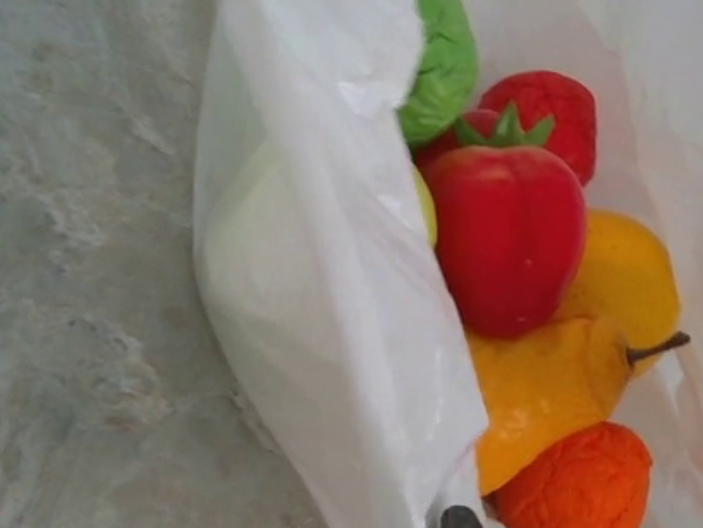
Query: Quick check: how far is the dimpled red strawberry located at (557, 112) from the yellow-orange pear located at (540, 392)? Tell me briefly.
Result: Just about 6 inches.
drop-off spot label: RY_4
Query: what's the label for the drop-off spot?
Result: the drop-off spot is labelled RY_4.
Query: So how far away from us is the glossy red fruit located at (504, 234) in this picture? Tell me briefly.
Result: About 8 inches from the camera.
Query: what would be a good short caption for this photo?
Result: colorful fake produce in a white bag
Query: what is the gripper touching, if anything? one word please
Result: bag
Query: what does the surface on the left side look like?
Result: it's greyish with mottled, stone-like lighter and brownish patches.
Query: Judging from the image, how far is the surface at (105, 325) from the glossy red fruit located at (504, 234)? Tell me briefly.
Result: ~5 inches
